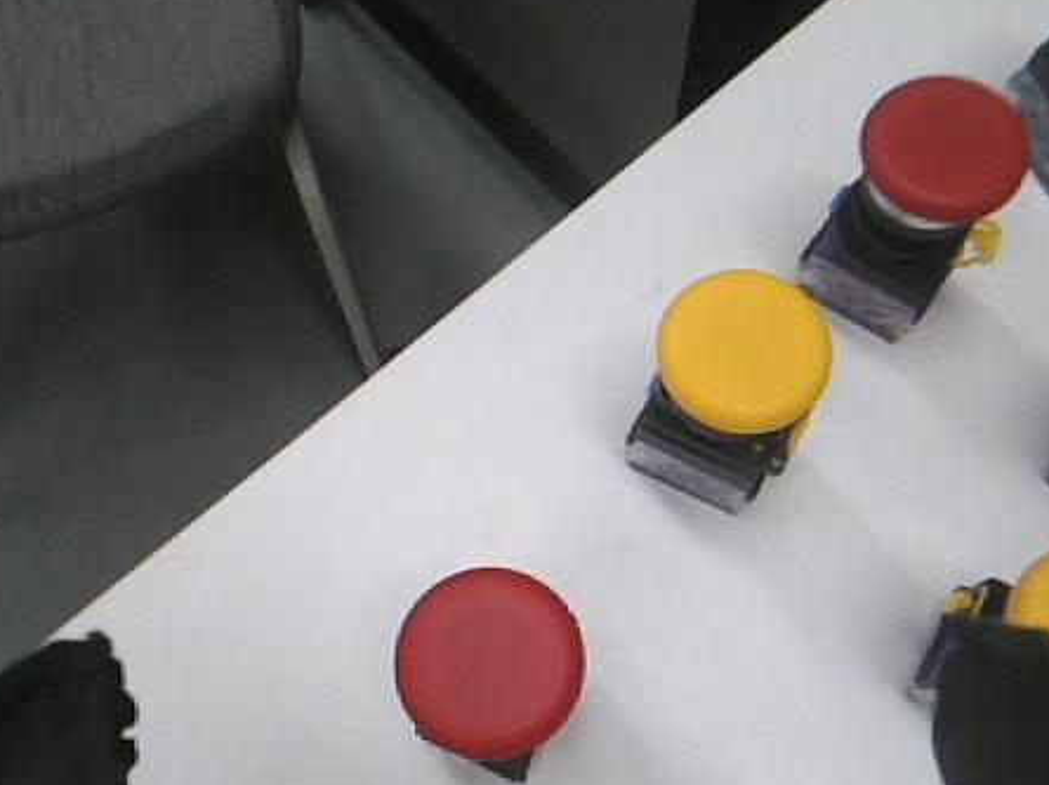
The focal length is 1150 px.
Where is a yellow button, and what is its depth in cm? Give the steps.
Pixel: (743, 340)
Endpoints: (658, 352), (830, 352)
Size in the image = 830 - 658 = 172 px
Actual size ≈ 3.7 cm
Distance = focal length * actual size / size in the image = 1150 * 3.7 / 172 = 24.7 cm
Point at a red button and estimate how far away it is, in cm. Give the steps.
Pixel: (491, 642)
Endpoints: (490, 569), (490, 760)
Size in the image = 760 - 569 = 191 px
Actual size ≈ 3.7 cm
Distance = focal length * actual size / size in the image = 1150 * 3.7 / 191 = 22.3 cm
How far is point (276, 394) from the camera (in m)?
1.109
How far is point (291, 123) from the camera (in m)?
0.793
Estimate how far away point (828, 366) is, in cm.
24.9
